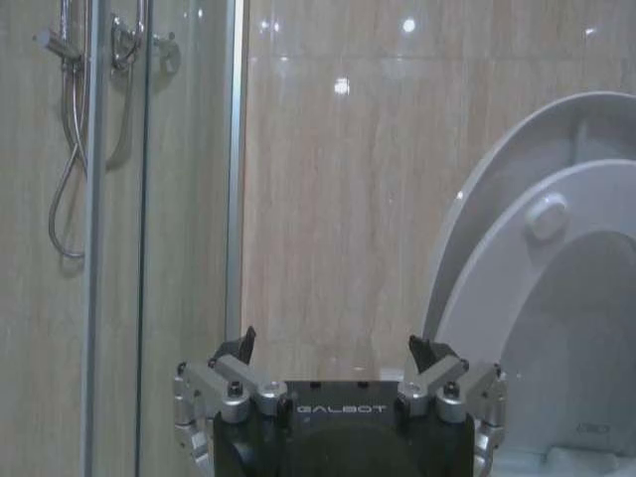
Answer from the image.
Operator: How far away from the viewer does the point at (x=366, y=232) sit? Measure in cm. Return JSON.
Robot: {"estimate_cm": 85}
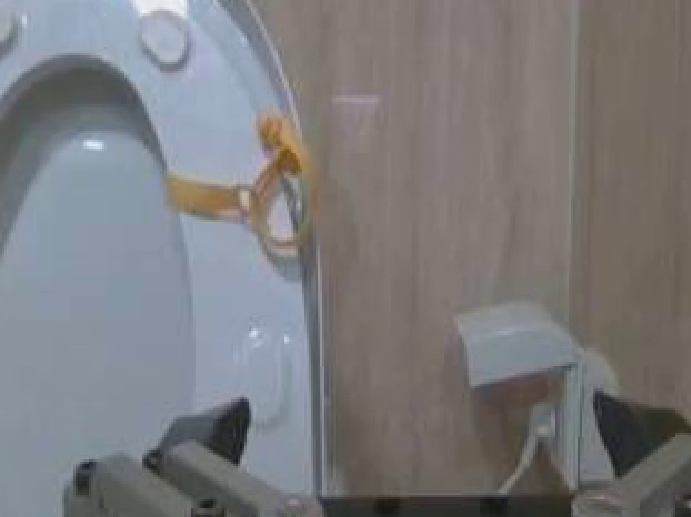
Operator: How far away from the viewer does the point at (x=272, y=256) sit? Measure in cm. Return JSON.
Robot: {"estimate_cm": 51}
